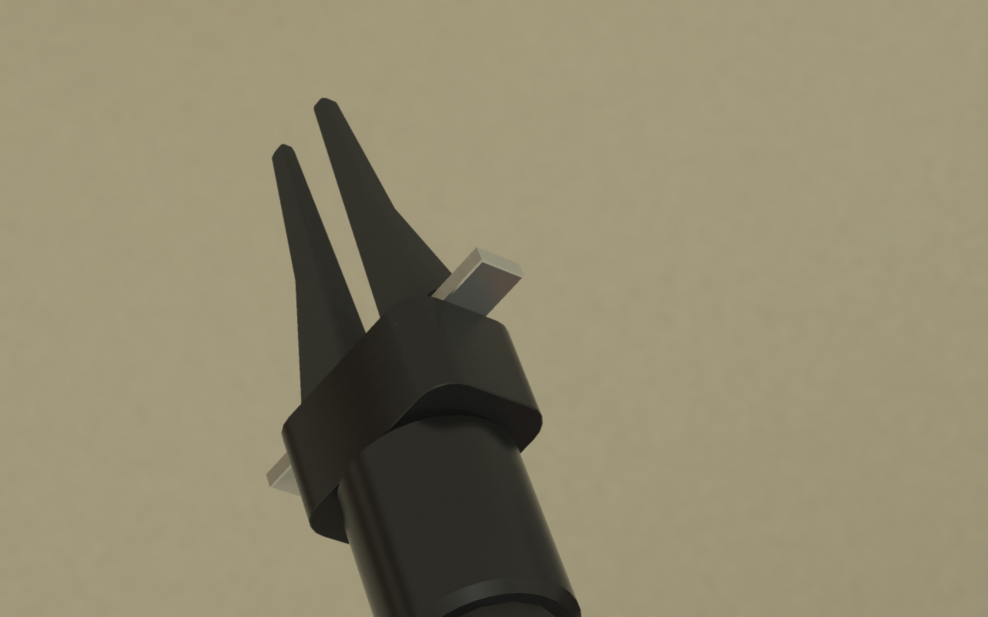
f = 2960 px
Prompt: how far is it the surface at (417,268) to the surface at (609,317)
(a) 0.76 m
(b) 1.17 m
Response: b

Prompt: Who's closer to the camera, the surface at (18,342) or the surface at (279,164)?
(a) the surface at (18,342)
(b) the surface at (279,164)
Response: b

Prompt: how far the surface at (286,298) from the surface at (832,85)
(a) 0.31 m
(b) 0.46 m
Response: b

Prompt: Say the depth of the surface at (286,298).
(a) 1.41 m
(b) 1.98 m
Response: b

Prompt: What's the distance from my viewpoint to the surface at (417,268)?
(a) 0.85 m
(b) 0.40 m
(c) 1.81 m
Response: a

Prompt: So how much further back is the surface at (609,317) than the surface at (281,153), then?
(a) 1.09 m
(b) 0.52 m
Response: a

